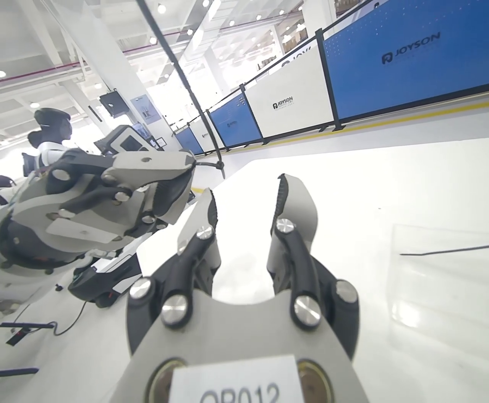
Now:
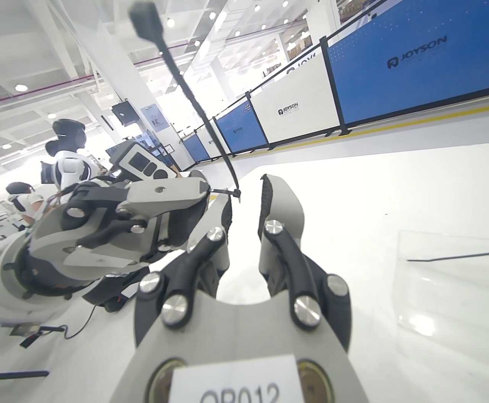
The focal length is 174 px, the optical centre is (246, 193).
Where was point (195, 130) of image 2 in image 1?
[188, 123]
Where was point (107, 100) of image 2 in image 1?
[95, 89]
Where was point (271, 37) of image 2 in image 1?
[267, 28]
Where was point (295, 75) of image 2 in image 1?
[290, 68]
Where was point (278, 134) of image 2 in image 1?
[272, 128]
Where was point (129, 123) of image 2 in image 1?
[118, 115]
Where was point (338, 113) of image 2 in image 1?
[332, 108]
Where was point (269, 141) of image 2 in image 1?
[264, 135]
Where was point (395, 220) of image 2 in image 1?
[388, 214]
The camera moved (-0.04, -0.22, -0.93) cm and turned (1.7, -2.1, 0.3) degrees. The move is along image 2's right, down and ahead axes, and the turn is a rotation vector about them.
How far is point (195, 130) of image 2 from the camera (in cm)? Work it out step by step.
Same point in image 1: (188, 123)
Lens distortion: small
Without the rotation = (188, 123) rotated by (-1.7, 2.1, -0.3) degrees = (195, 130)
Shift in x = 195 - 195 = 0 px, too small to triangulate
Depth by eye ≈ 417.3 cm
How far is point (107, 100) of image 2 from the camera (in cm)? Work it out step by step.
Same point in image 1: (95, 89)
Lens distortion: small
Without the rotation = (95, 89) rotated by (-1.7, 2.1, -0.3) degrees = (108, 100)
Shift in x = 108 - 107 = 1 px, too small to triangulate
Depth by eye ≈ 513.0 cm
